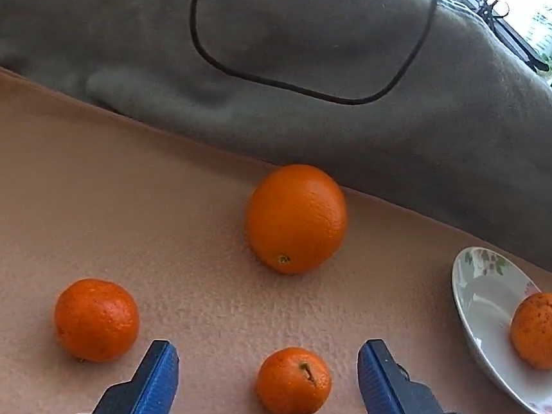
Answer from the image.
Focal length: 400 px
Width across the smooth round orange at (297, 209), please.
6.8 cm
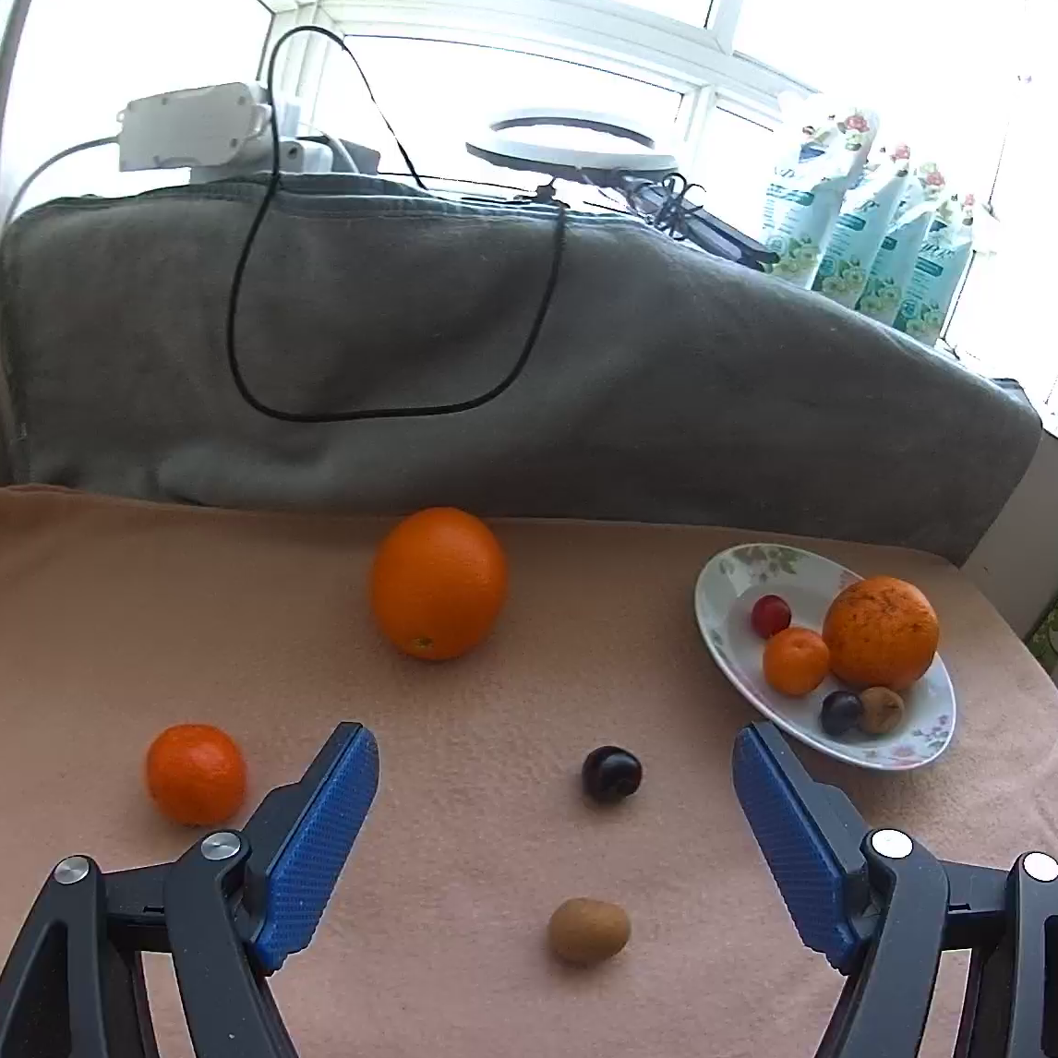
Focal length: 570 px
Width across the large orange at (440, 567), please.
6.2 cm
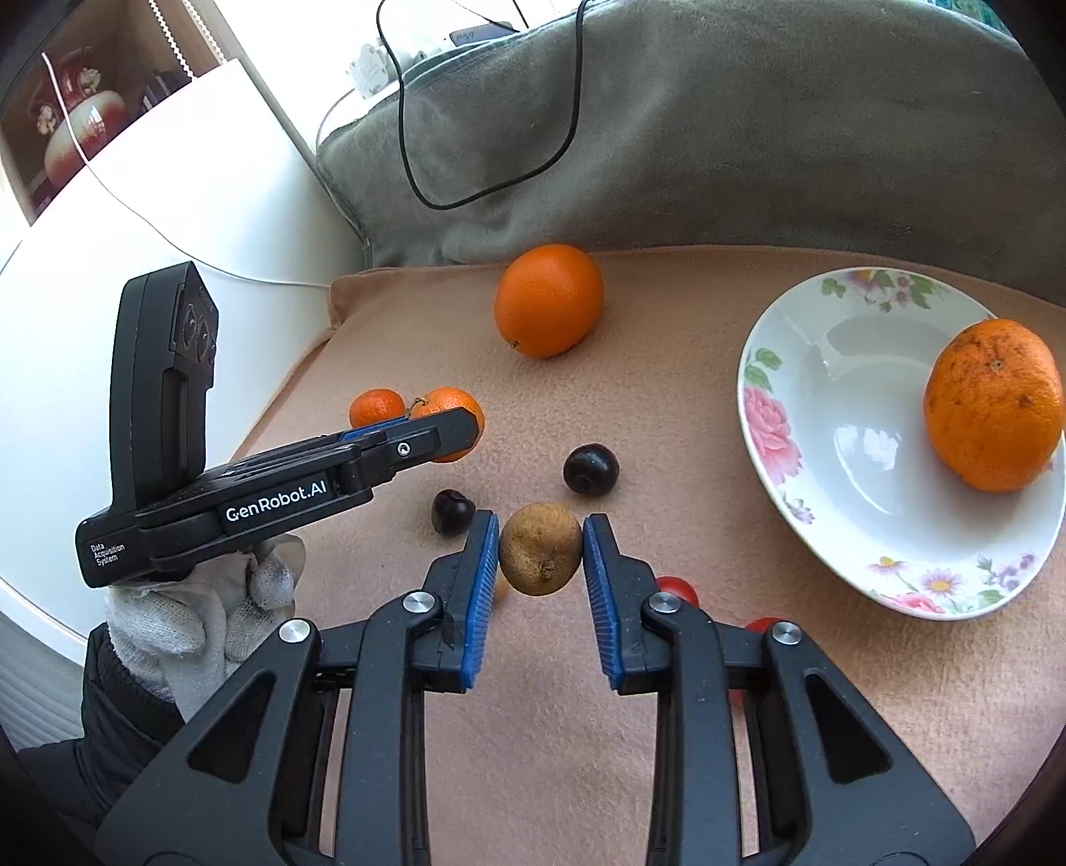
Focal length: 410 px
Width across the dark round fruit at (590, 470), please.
2.5 cm
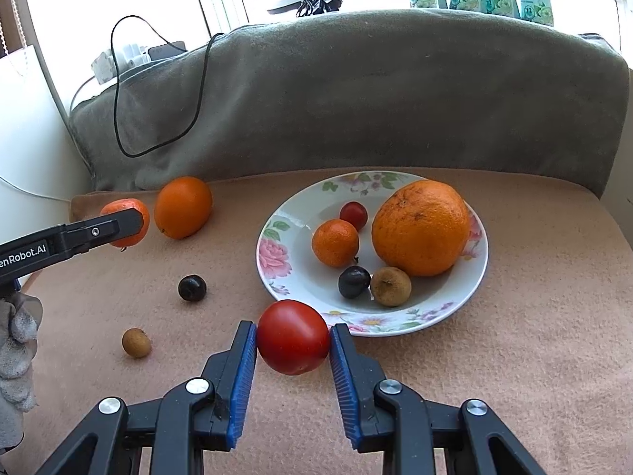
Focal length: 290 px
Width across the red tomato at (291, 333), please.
3.2 cm
